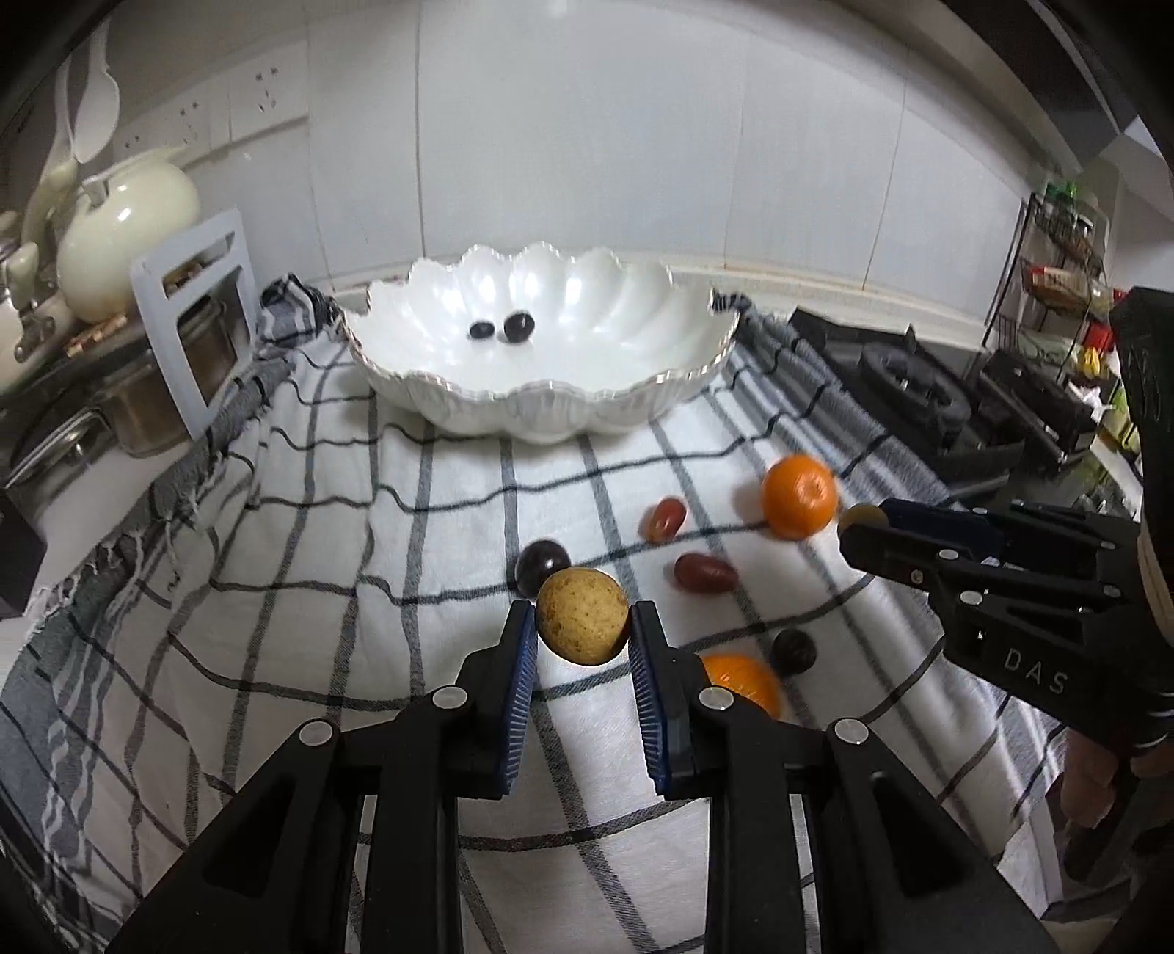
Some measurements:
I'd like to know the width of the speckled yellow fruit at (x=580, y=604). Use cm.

about 2.4 centimetres

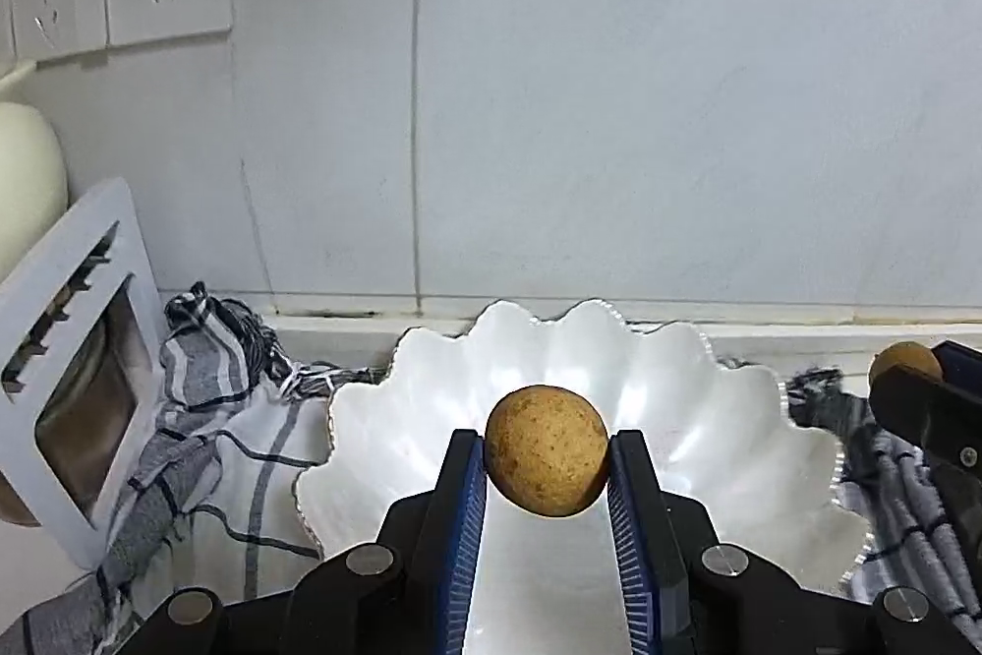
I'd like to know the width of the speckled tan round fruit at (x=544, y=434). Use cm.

about 2.4 centimetres

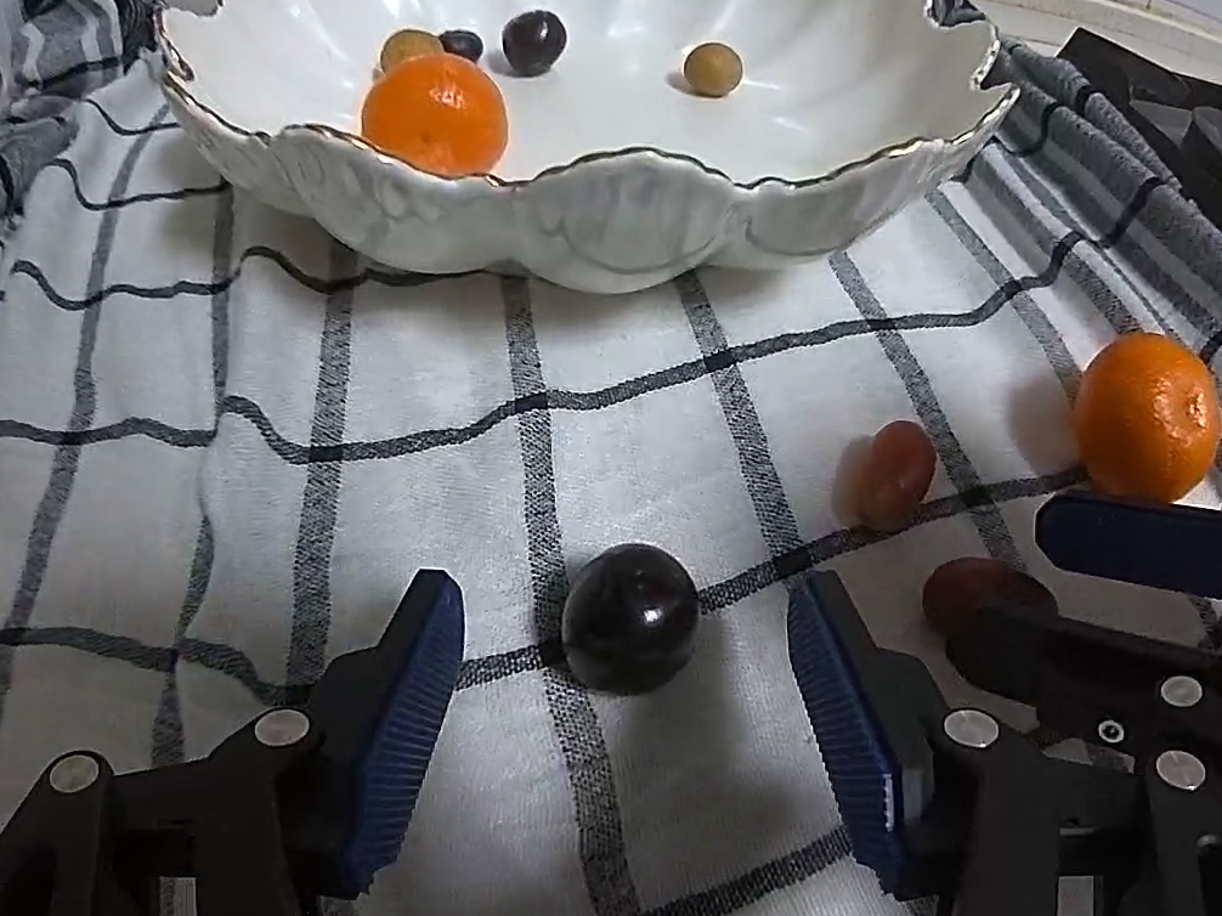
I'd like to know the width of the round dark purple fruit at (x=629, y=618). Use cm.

about 2.4 centimetres

